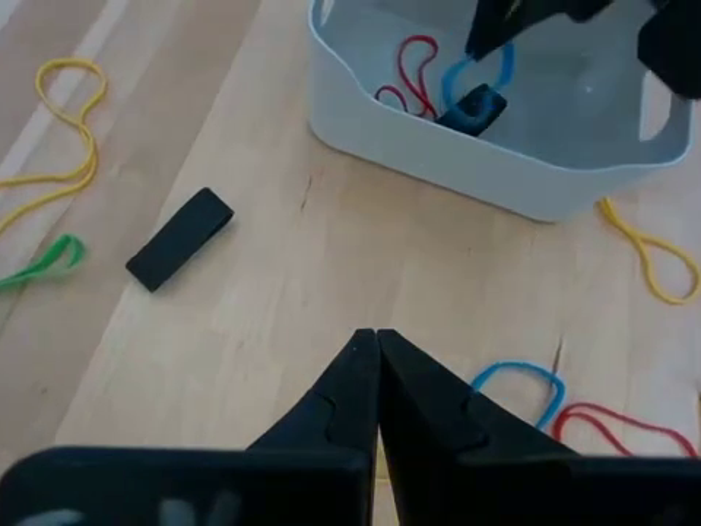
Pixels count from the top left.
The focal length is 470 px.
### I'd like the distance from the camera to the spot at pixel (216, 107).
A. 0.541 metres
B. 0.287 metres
B.

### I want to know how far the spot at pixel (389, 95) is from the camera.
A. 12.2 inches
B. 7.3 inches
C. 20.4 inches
A.

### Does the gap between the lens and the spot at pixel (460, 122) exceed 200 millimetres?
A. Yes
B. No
A.

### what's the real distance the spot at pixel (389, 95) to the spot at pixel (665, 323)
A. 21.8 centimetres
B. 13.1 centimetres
A.

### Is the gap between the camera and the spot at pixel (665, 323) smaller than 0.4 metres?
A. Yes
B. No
A.

